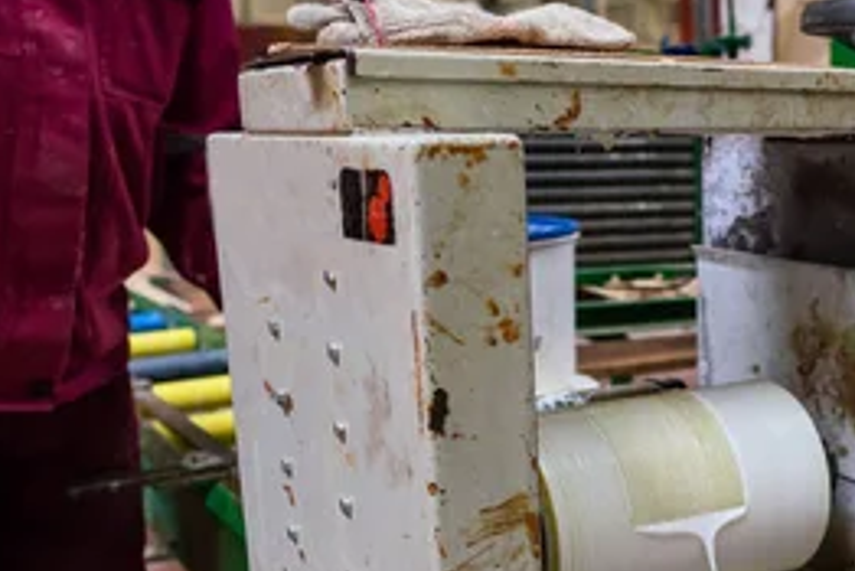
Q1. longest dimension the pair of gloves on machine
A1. Roughly 0.29 m at its longest.

